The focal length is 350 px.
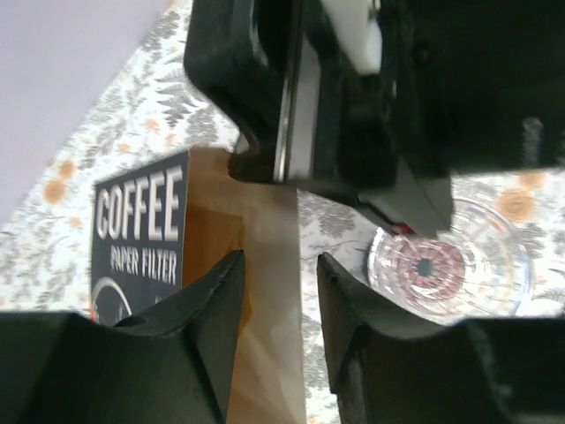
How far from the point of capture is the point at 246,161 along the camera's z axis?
0.14m

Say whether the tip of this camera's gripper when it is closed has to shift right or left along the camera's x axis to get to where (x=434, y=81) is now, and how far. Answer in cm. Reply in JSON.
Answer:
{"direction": "right", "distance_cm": 3.1}

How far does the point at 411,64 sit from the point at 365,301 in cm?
5.7

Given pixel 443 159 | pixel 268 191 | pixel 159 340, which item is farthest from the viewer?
pixel 268 191

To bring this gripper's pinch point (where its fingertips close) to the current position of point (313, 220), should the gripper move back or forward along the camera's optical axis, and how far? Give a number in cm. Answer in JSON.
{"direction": "forward", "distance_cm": 31.8}

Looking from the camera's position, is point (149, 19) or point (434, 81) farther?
point (149, 19)

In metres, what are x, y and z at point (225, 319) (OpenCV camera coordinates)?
(-0.017, 0.031, 0.102)

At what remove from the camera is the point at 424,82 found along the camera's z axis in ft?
0.21

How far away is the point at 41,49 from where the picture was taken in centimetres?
44.6

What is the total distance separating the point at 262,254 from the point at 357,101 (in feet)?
0.44

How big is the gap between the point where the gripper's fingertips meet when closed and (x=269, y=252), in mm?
30

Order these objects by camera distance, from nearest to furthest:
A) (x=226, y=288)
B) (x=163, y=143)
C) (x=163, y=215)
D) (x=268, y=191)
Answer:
(x=226, y=288)
(x=163, y=215)
(x=268, y=191)
(x=163, y=143)

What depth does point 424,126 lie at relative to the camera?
0.07m

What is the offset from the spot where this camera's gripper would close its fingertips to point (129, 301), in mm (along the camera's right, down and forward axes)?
(-70, 21, 10)

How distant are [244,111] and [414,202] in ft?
0.14

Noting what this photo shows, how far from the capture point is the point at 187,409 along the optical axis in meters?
0.07

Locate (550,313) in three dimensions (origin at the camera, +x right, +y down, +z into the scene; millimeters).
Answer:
(315, 116, 402)

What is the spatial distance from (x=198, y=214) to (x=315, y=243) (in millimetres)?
324

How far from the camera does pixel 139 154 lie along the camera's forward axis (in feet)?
1.74

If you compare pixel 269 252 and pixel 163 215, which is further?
pixel 269 252

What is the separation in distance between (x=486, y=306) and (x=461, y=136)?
1.389 ft

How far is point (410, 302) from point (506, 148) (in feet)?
0.87

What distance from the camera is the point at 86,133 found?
0.55 metres

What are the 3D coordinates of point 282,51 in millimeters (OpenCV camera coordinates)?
(0, -25, 53)

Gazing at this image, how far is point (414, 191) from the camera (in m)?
0.07

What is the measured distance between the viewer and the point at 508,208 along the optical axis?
0.42 metres

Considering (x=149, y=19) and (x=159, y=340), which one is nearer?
(x=159, y=340)
